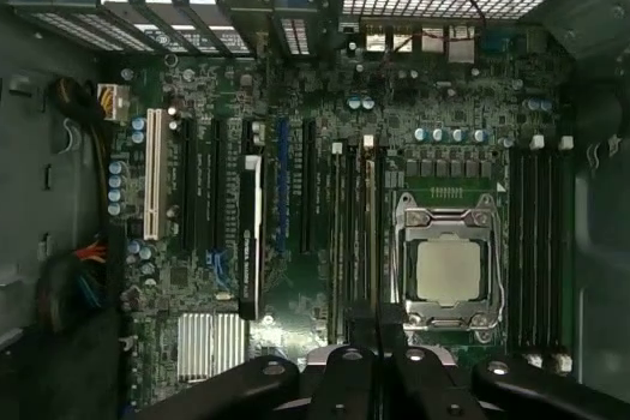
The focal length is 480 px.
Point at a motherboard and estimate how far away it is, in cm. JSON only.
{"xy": [271, 137], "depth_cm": 26.9}
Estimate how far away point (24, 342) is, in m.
0.231
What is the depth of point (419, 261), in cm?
32.0
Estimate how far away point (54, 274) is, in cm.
25.6
